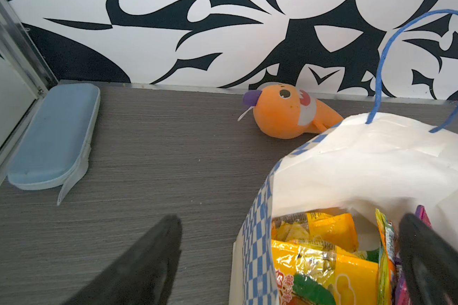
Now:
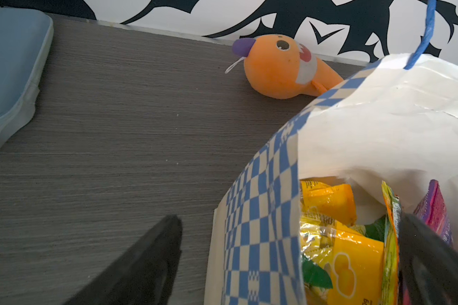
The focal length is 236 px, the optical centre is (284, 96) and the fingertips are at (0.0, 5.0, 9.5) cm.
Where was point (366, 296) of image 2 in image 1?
out of view
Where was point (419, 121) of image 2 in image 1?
[396, 157]
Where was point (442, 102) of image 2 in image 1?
[409, 142]
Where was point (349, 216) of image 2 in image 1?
[352, 243]
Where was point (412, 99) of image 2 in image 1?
[384, 142]
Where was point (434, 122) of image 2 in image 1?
[409, 157]
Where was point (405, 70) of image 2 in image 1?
[367, 124]
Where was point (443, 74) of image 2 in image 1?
[401, 124]
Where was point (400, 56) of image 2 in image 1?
[360, 117]
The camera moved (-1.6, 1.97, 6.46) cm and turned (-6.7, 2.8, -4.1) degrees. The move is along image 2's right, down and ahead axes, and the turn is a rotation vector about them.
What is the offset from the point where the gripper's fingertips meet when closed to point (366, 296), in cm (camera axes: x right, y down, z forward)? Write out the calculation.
Match in image 1: out of view, so can't triangulate
Estimated depth ≈ 21.4 cm
Right of the camera ≈ 7.4 cm
Down from the camera ≈ 17.0 cm
From the fingertips = (right, down, depth) − fingertips = (7.4, 17.0, 21.4) − (0.0, 5.0, 9.5) = (7.4, 12.0, 11.9) cm
If I closed now, would that point be between the fingertips? no
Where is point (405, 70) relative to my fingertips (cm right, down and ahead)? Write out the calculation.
Match in image 1: (367, 124)
Lens distortion: small
With the camera's turn undone = (367, 124) rotated by (6.7, -2.8, 4.1) degrees = (352, 101)
Parallax in x = 352 − 405 = -53 px
Pixels from centre = 352 − 284 = 68 px
Depth = (focal length × move right − pixels from centre × move ahead) / parallax = (236 × (-1.6) − 68 × 6.46) / (-53) = (-377.6 − 439.28) / (-53) = -816.88 / (-53) = 15.4 cm
Right of the camera = (x − centre x) × depth / focal length = (405 − 284) × 15.4 / 236 = 7.9 cm
Down from the camera = (y − centre y) × depth / focal length = (70 − 96) × 15.4 / 236 = -1.7 cm
From the fingertips = (right, down, depth) − fingertips = (7.9, -1.7, 15.4) − (0.0, 5.0, 9.5) = (7.9, -6.7, 5.9) cm
If I closed now, would that point be between the fingertips? no
